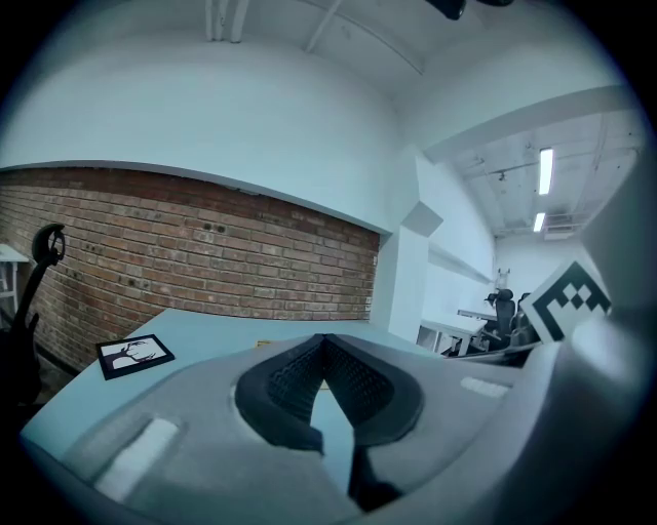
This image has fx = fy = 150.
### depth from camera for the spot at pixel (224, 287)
The distance between the lens and the spot at pixel (224, 287) is 69.6 cm.

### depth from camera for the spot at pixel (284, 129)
The distance between the lens and the spot at pixel (284, 129) is 70.3 cm.

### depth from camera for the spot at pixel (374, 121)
The distance between the lens and the spot at pixel (374, 121) is 103.9 cm.

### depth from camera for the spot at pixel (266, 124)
The distance between the lens and the spot at pixel (266, 124) is 65.4 cm.

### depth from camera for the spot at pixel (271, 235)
The distance between the lens and the spot at pixel (271, 235) is 81.2 cm.

